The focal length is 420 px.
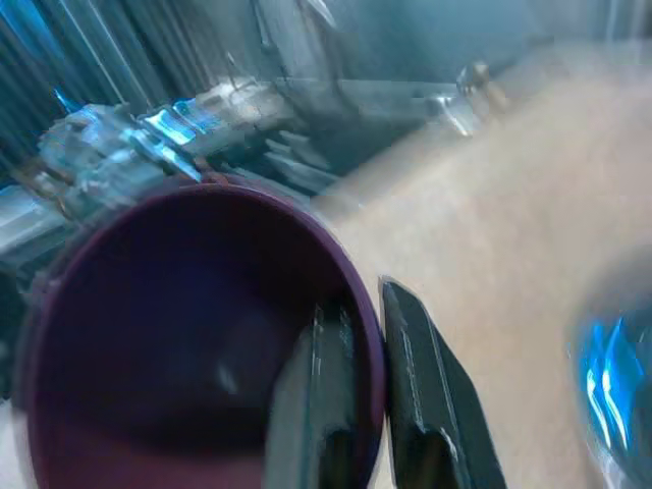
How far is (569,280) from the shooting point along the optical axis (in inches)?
12.22

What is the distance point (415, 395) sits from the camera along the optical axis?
68mm

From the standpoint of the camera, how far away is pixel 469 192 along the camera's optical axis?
18.20 inches

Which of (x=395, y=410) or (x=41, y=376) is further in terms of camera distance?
(x=41, y=376)

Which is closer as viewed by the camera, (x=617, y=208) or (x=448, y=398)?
(x=448, y=398)

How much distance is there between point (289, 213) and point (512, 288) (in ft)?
0.925

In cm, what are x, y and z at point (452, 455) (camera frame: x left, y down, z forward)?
(-1.9, 3.2, 6.2)

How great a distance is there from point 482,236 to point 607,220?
0.336ft

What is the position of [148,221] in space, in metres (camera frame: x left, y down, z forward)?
(0.044, -0.005, 0.100)

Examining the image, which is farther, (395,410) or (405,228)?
(405,228)

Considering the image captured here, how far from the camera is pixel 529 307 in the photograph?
0.303m

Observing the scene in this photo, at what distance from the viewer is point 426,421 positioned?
0.212 ft

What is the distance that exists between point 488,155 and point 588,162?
0.114 m

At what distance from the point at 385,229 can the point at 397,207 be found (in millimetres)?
46

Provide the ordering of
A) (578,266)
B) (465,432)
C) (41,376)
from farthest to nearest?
(578,266) → (41,376) → (465,432)

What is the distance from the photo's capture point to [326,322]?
0.081 meters

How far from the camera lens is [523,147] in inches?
20.15

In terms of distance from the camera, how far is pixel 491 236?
0.384m

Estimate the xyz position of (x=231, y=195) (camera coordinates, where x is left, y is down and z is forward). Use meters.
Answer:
(0.022, -0.010, 0.093)

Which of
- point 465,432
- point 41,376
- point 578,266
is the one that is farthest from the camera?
point 578,266

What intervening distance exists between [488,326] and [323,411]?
0.264 meters

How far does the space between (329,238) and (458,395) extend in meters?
0.039

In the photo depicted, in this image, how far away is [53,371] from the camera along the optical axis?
0.313 feet
